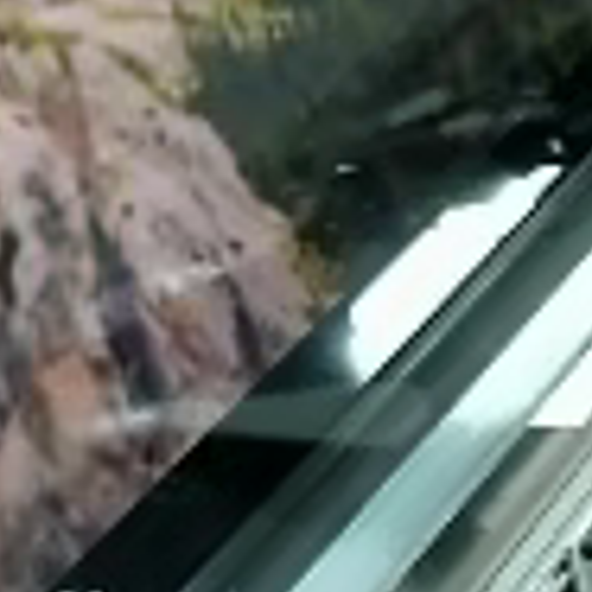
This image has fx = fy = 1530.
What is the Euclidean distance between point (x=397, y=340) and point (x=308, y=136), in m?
Close to 0.107 m.

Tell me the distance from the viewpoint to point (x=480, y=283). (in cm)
The depth is 71.2 cm.

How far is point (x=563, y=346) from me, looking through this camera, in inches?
That's 28.9 in.

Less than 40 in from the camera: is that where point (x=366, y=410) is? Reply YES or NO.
YES

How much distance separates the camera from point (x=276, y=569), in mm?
606 mm, roughly.

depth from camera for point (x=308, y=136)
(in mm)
I'd estimate 619 mm.

